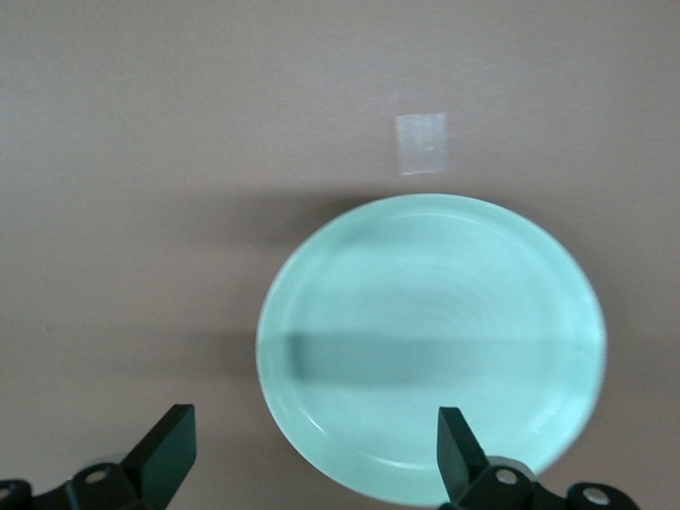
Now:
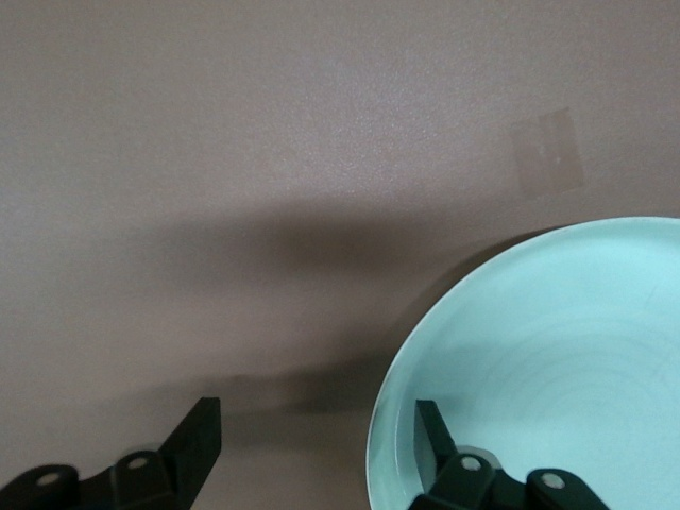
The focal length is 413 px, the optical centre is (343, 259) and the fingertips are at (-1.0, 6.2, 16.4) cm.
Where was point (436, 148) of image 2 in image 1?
[346, 125]
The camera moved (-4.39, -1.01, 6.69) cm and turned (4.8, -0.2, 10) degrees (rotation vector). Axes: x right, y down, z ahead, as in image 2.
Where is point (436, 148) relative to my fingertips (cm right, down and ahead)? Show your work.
Same point in image 1: (346, 125)
Lens distortion: small
With the camera's turn undone = (346, 125) rotated by (-4.8, 0.2, -10) degrees = (328, 163)
Parallax in x = 328 - 436 = -108 px
Pixels from centre = 328 - 343 = -15 px
Depth = (focal length · move right - pixels from centre · move ahead) / parallax = (413 · (-4.39) - (-15) · 6.69) / (-108) = (-1813.07 - (-100.35)) / (-108) = -1712.72 / (-108) = 15.9 cm
Right of the camera = (x - centre x) · depth / focal length = (436 - 343) · 15.9 / 413 = 3.6 cm
Down from the camera = (y - centre y) · depth / focal length = (148 - 259) · 15.9 / 413 = -4.3 cm
Offset = (right, down, depth) - fingertips = (3.6, -4.3, 15.9) - (-1.0, 6.2, 16.4) = (4.6, -10.5, -0.5) cm
Would the fingertips close on that exact spot? no
